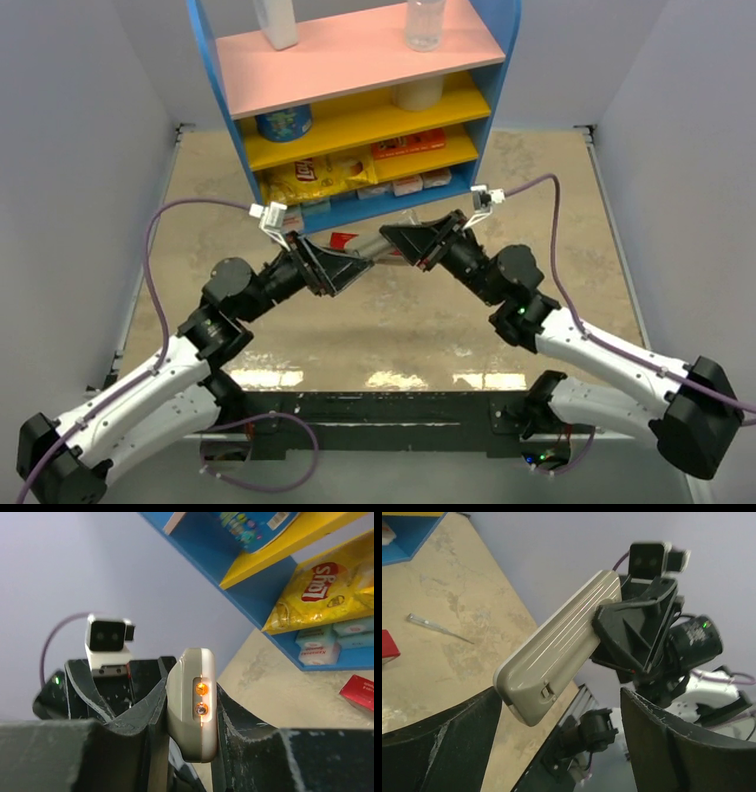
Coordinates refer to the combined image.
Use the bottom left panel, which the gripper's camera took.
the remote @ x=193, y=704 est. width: 20 mm
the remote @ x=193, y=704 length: 44 mm
